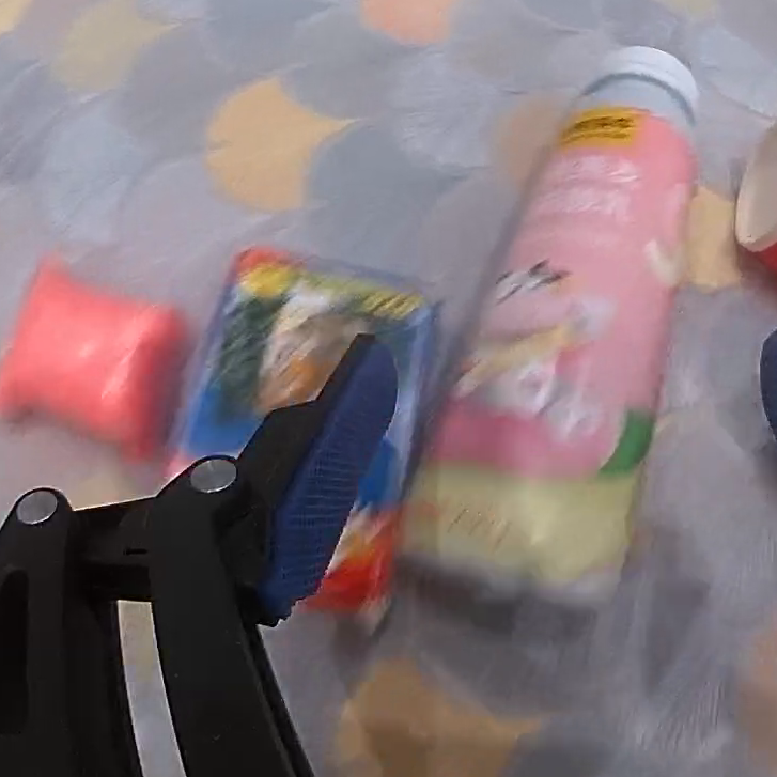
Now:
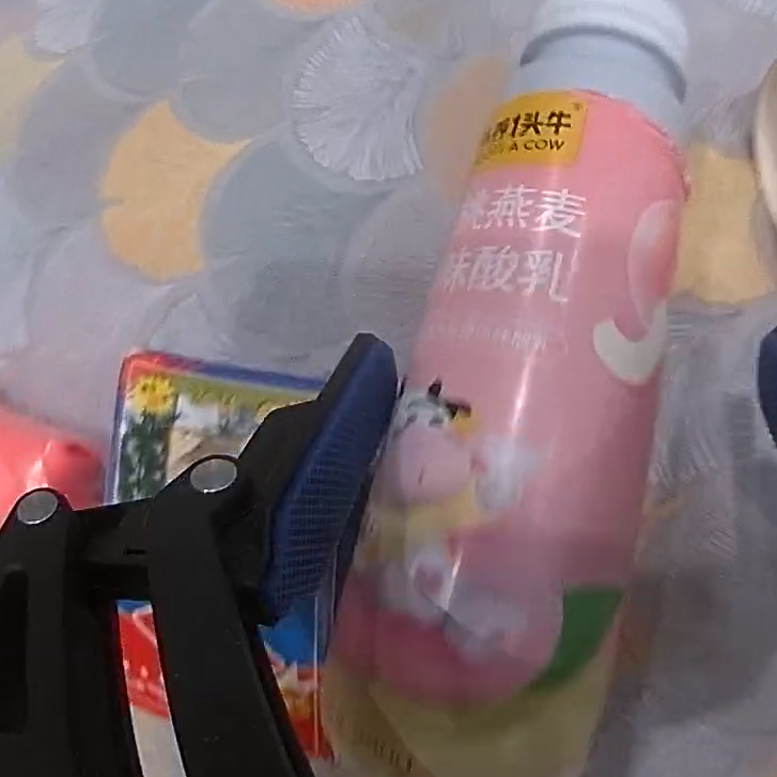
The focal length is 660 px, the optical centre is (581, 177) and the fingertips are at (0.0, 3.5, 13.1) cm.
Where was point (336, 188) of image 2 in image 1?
[421, 167]
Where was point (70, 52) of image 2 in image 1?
[182, 21]
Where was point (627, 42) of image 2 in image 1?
[665, 90]
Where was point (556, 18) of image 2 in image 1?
[613, 67]
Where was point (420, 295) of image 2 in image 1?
[486, 252]
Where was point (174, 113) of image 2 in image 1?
[284, 88]
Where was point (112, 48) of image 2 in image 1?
[226, 27]
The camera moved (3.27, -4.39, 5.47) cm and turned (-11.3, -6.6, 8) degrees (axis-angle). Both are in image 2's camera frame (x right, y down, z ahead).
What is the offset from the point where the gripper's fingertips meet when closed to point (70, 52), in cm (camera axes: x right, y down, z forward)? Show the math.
Same point in image 1: (182, 21)
Lens distortion: too large to triangulate
Estimated depth ≈ 17.9 cm
Right of the camera ≈ -18.2 cm
Down from the camera ≈ -4.4 cm
From the fingertips = (right, down, depth) − fingertips = (-18.2, -4.4, 17.9) − (0.0, 3.5, 13.1) = (-18.2, -7.9, 4.8) cm
Is that point where the fingertips would close? no
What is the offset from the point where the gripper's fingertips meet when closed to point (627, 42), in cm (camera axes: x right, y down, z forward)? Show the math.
Same point in image 1: (665, 90)
Lens distortion: small
Corrected for the turn = (665, 90) rotated by (11.3, 6.6, -8) degrees = (726, -68)
Disparity in y = -68 − 42 = -110 px
Pixels from centre = -68 − 177 = -245 px
Depth = (focal length × move down − pixels from centre × move ahead) ÷ disparity = (660 × (-4.39) − (-245) × 5.47) ÷ (-110) = (-2897.4 − (-1340.15)) ÷ (-110) = -1557.25 ÷ (-110) = 14.2 cm
Right of the camera = (x − centre x) × depth ÷ focal length = (627 − 581) × 14.2 ÷ 660 = 1.0 cm
Down from the camera = (y − centre y) × depth ÷ focal length = (42 − 177) × 14.2 ÷ 660 = -2.9 cm
From the fingertips = (right, down, depth) − fingertips = (1.0, -2.9, 14.2) − (0.0, 3.5, 13.1) = (1.0, -6.4, 1.1) cm
Is that point where the fingertips would close? no
